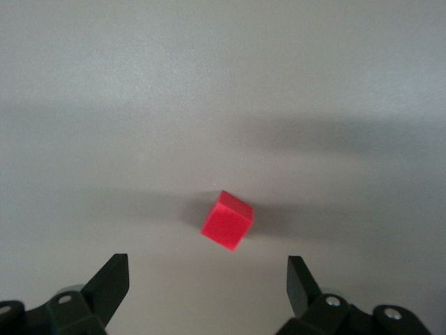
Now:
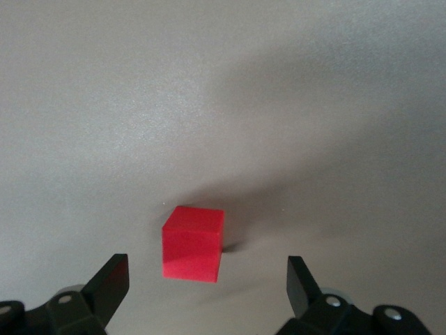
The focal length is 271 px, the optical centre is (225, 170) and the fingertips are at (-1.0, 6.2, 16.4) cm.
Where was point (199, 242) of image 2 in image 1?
[236, 221]
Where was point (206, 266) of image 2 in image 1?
[234, 239]
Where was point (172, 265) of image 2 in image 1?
[210, 228]
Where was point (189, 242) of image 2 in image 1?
[230, 218]
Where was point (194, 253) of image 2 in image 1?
[230, 227]
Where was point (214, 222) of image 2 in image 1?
[247, 213]
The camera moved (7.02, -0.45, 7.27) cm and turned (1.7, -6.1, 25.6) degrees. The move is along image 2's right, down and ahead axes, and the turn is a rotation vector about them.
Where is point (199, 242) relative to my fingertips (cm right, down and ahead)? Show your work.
In image 1: (236, 221)
Lens distortion: small
Corrected for the turn = (236, 221) rotated by (-1.7, 6.1, -25.6) degrees = (288, 214)
Parallax in x = 288 - 199 = 89 px
Pixels from centre = 288 - 225 = 63 px
Depth = (focal length * move right - pixels from centre * move ahead) / parallax = (271 * 7.02 - 63 * 7.27) / 89 = (1902.42 - 458.01) / 89 = 1444.41 / 89 = 16.2 cm
Right of the camera = (x - centre x) * depth / focal length = (199 - 225) * 16.2 / 271 = -1.6 cm
Down from the camera = (y - centre y) * depth / focal length = (242 - 170) * 16.2 / 271 = 4.3 cm
Offset = (right, down, depth) - fingertips = (-1.6, 4.3, 16.2) - (-1.0, 6.2, 16.4) = (-0.6, -1.9, -0.2) cm
Would closing now pinch that exact spot? no
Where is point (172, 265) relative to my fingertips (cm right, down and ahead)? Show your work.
In image 1: (210, 228)
Lens distortion: small
Corrected for the turn = (210, 228) rotated by (-1.7, 6.1, -25.6) degrees = (267, 231)
Parallax in x = 267 - 172 = 95 px
Pixels from centre = 267 - 225 = 42 px
Depth = (focal length * move right - pixels from centre * move ahead) / parallax = (271 * 7.02 - 42 * 7.27) / 95 = (1902.42 - 305.34) / 95 = 1597.08 / 95 = 16.8 cm
Right of the camera = (x - centre x) * depth / focal length = (172 - 225) * 16.8 / 271 = -3.3 cm
Down from the camera = (y - centre y) * depth / focal length = (265 - 170) * 16.8 / 271 = 5.9 cm
Offset = (right, down, depth) - fingertips = (-3.3, 5.9, 16.8) - (-1.0, 6.2, 16.4) = (-2.3, -0.3, 0.4) cm
Would closing now pinch that exact spot? maybe
